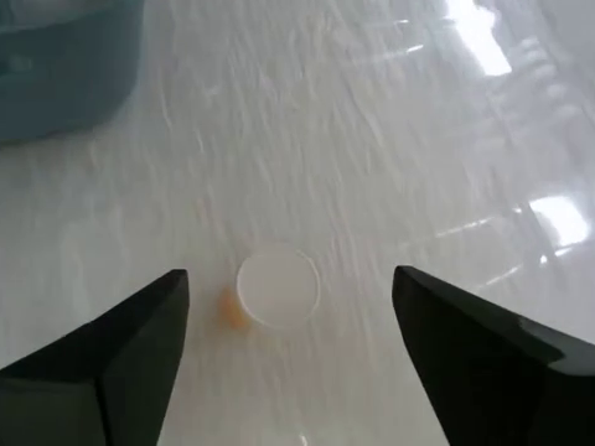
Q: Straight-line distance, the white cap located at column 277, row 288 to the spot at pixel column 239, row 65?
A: 14.0 cm.
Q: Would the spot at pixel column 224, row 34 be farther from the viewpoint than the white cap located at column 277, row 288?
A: Yep.
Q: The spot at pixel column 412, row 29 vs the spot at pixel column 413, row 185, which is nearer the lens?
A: The spot at pixel column 413, row 185.
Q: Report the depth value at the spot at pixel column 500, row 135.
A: 23.9 cm.
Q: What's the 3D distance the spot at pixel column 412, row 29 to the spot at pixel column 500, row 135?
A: 8.2 cm.
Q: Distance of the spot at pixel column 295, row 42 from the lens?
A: 22.3 cm.
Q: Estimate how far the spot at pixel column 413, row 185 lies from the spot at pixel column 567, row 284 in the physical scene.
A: 9.5 cm.
